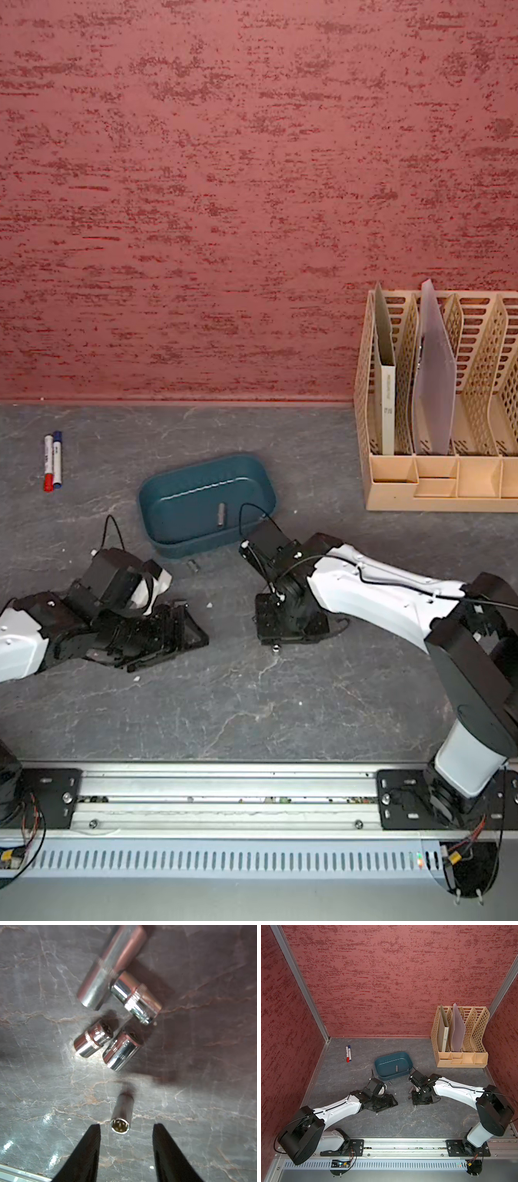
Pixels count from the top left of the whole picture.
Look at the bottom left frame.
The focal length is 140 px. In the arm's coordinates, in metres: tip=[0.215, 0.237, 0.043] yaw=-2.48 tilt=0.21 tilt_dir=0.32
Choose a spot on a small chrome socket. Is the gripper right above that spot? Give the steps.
Small chrome socket: at (122, 1113)
Spot straight below the gripper: (129, 1112)
Gap right in the image: about -0.006 m
Gap up in the image: about -0.001 m
Image right, in the arm's axes = (cos(yaw), sin(yaw)) = (cos(-2.48), sin(-2.48)) = (-0.789, -0.614)
Image up, in the arm's axes = (-sin(yaw), cos(yaw)) = (0.614, -0.789)
Move = gap right * image right + gap up * image up = -0.006 * (-0.789, -0.614) + (-0.001) * (0.614, -0.789) = (0.004, 0.004) m
Goal = tip + move = (0.215, 0.237) + (0.004, 0.004) = (0.219, 0.241) m
Distance to move = sqrt(0.004^2 + 0.004^2) = 0.006 m
Lined up (within 0.02 m)? 0.006 < 0.02, so yes
